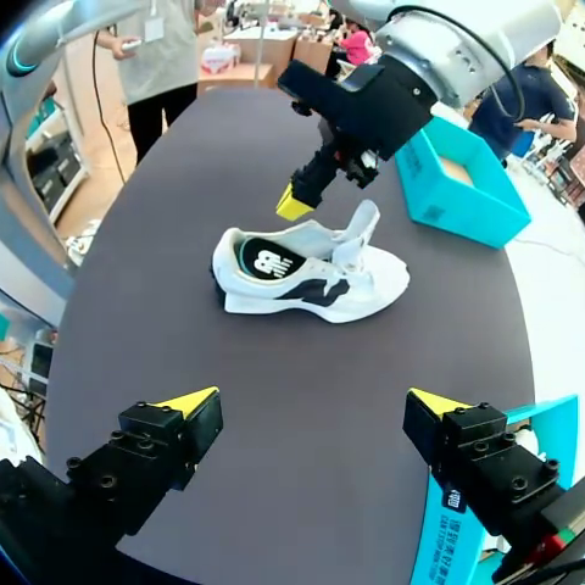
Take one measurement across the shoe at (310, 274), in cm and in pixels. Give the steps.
Real size ≈ 12.8 cm
Edge pixels: (300, 225), (319, 315)
Size in the image = √((319 - 300)² + (315 - 225)²) = 92 px
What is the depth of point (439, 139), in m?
0.627
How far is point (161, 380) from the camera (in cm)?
29.8
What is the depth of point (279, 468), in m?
0.286
